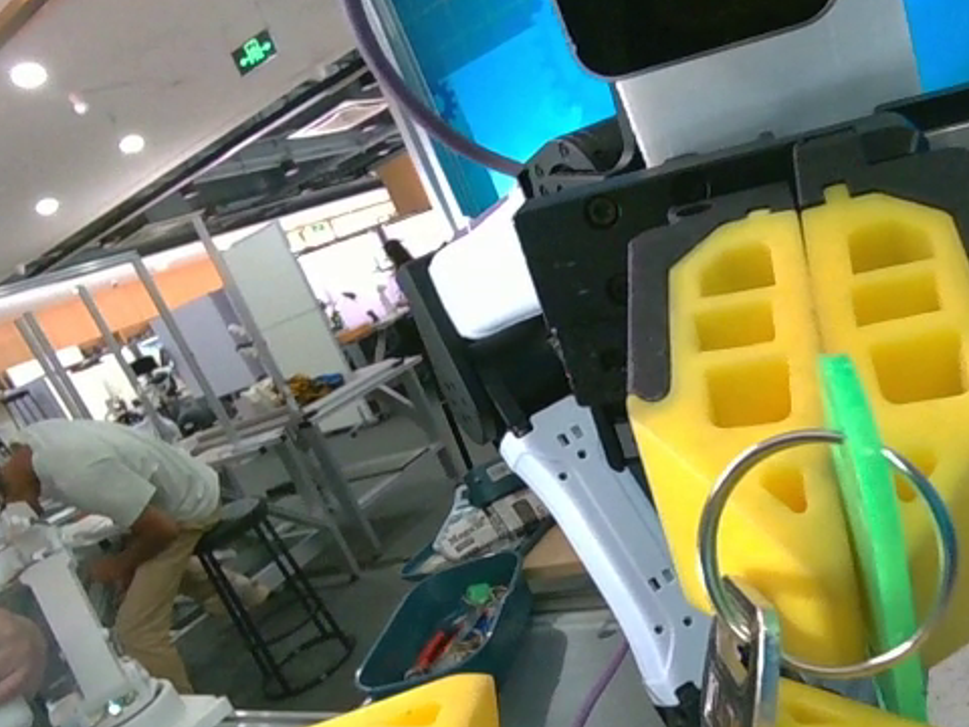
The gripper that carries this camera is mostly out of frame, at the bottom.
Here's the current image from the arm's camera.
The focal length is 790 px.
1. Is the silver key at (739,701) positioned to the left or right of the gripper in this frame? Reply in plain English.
In this image, the silver key at (739,701) sits on the gripper's right.
